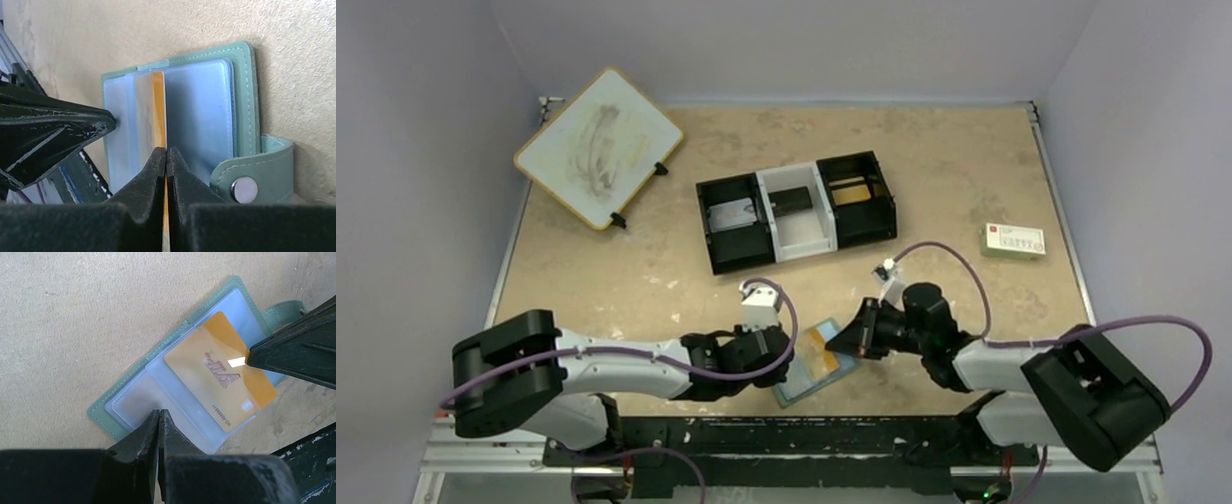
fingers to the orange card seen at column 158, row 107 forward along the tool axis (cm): 2
